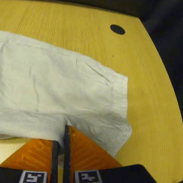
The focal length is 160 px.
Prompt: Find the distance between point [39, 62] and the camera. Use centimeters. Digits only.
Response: 30.0

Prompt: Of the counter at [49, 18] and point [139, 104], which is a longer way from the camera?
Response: counter at [49, 18]

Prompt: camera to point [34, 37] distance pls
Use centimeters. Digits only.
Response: 35.6

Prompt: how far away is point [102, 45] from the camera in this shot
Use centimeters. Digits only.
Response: 41.5

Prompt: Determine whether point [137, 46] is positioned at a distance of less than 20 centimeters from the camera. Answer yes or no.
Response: no

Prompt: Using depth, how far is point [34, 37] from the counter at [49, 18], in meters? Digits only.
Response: 0.113

